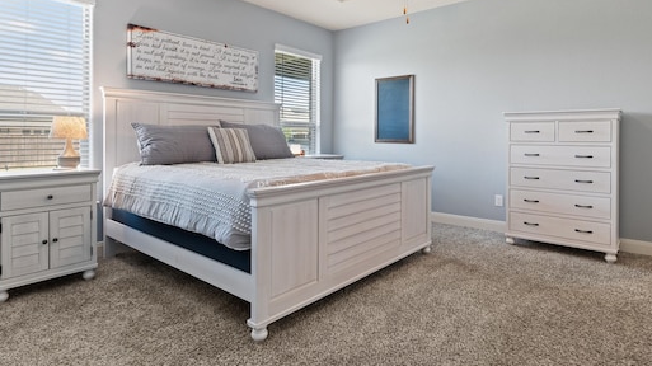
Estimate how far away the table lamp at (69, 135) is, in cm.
268.0
